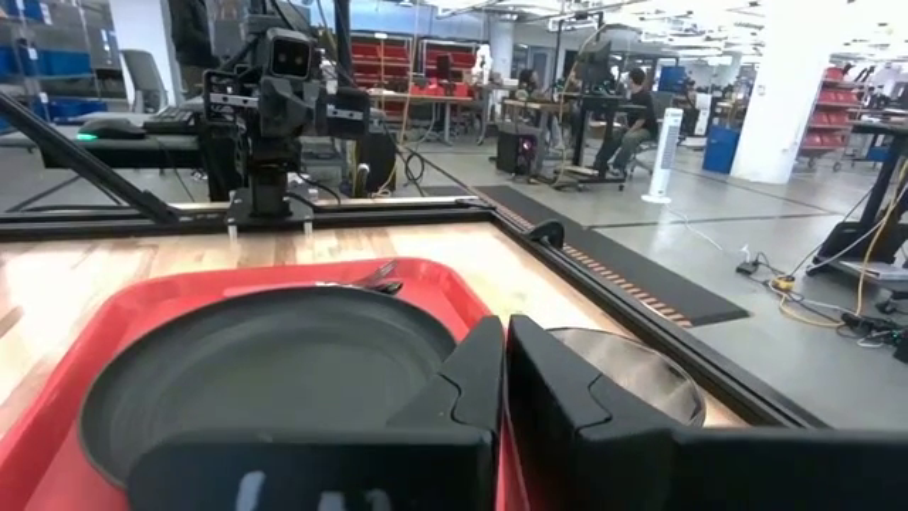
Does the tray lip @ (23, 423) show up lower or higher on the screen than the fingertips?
Lower

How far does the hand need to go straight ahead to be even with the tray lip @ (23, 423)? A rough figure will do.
12cm

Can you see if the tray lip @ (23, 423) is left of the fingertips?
Yes

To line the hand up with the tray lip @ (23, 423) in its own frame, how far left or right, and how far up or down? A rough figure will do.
Left 27cm, down 13cm

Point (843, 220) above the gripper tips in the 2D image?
Yes

